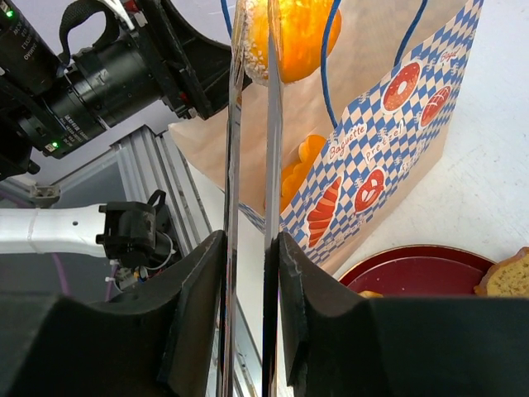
Flicking between left and right images of a stereo camera here, which would appear to jump less: the glossy round orange toy roll seen at x=303, y=16 or the speckled tan bread slice seen at x=506, y=279?
Options: the speckled tan bread slice | the glossy round orange toy roll
the speckled tan bread slice
Flicking between left and right images of a stereo camera here, which would appear to jump more: the glossy round orange toy roll seen at x=303, y=16 or the speckled tan bread slice seen at x=506, y=279?
Options: the glossy round orange toy roll | the speckled tan bread slice
the glossy round orange toy roll
If the photo is trimmed a little at a time from the top, which of the speckled tan bread slice seen at x=506, y=279 or the glossy round orange toy roll seen at x=303, y=16 gets cut off first?
Options: the glossy round orange toy roll | the speckled tan bread slice
the glossy round orange toy roll
From the camera's angle, does the speckled tan bread slice seen at x=506, y=279 head right if it's pushed at the glossy round orange toy roll seen at x=303, y=16?
Options: no | yes
no
If this photo were printed on clear film and viewed from the front, would the speckled tan bread slice seen at x=506, y=279 be on the right or left of the glossy round orange toy roll seen at x=303, y=16?
Options: left | right
right
